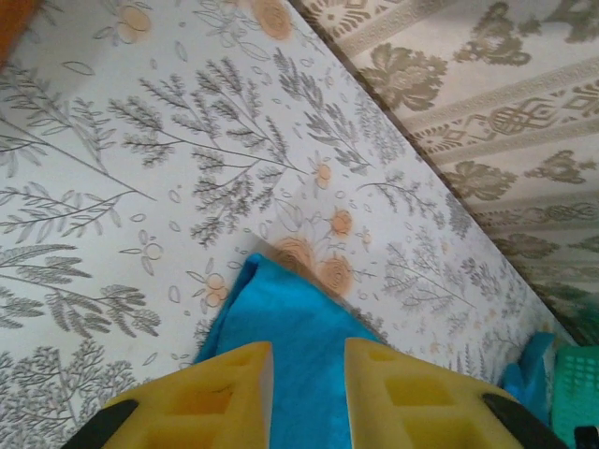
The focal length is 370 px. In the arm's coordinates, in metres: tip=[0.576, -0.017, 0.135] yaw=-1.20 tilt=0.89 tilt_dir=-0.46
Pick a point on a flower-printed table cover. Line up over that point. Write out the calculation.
Flower-printed table cover: at (182, 137)
Where the gripper would land: (154, 315)
Error right in the image ≈ 0.010 m
Error up in the image ≈ 0.089 m
Image right, in the arm's axes = (cos(yaw), sin(yaw)) = (cos(-1.20), sin(-1.20)) = (0.362, -0.932)
Image up, in the arm's axes = (-sin(yaw), cos(yaw)) = (0.932, 0.362)
Move = error right × image right + error up × image up = 0.010 × (0.362, -0.932) + 0.089 × (0.932, 0.362) = (0.087, 0.023) m
Target = tip + move = (0.576, -0.017) + (0.087, 0.023) = (0.663, 0.006) m
Length of the move = √(0.087² + 0.023²) = 0.090 m
Lined up to begin with (within 0.02 m)? 0.090 ≥ 0.02, so no
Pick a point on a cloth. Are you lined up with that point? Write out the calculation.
Cloth: at (273, 306)
Where the gripper would land: (154, 315)
Error right in the image ≈ 0.068 m
Error up in the image ≈ -0.001 m
Image right, in the arm's axes = (cos(yaw), sin(yaw)) = (cos(-1.20), sin(-1.20)) = (0.362, -0.932)
Image up, in the arm's axes = (-sin(yaw), cos(yaw)) = (0.932, 0.362)
Move = error right × image right + error up × image up = 0.068 × (0.362, -0.932) + (-0.001) × (0.932, 0.362) = (0.024, -0.064) m
Target = tip + move = (0.576, -0.017) + (0.024, -0.064) = (0.600, -0.081) m
Length of the move = √(0.024² + (-0.064)²) = 0.068 m
Lined up (within 0.02 m)? 0.068 ≥ 0.02, so no
